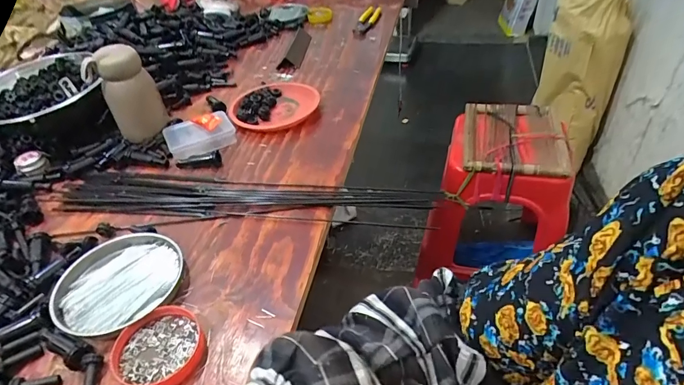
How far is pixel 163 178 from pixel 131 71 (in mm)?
176

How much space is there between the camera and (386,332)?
0.941 feet

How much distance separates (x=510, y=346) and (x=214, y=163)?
482 mm

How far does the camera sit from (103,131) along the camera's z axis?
0.696 metres

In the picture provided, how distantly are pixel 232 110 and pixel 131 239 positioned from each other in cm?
30.6

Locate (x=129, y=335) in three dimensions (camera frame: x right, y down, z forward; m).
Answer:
(-0.207, 0.138, 0.392)

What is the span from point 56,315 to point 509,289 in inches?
17.14

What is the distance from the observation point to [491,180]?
99.9 cm

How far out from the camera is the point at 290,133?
67.2 cm

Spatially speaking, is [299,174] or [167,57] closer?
[299,174]

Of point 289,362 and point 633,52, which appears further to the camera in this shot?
point 633,52

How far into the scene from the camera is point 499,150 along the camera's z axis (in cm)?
100.5

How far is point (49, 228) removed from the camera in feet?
1.798

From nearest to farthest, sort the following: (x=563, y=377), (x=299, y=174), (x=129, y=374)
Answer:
1. (x=563, y=377)
2. (x=129, y=374)
3. (x=299, y=174)

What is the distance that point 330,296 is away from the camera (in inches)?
52.07

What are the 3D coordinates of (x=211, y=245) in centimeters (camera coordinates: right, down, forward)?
(-15.9, 6.4, 49.6)

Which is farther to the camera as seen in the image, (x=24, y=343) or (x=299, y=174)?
(x=299, y=174)

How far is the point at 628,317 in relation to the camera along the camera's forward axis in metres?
0.193

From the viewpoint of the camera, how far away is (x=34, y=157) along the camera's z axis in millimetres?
625

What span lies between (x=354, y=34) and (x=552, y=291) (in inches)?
34.05

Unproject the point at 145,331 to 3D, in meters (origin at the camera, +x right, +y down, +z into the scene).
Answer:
(-0.196, 0.139, 0.405)

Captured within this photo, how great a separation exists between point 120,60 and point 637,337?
26.95 inches

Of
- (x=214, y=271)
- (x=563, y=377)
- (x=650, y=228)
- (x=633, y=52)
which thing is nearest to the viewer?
(x=650, y=228)
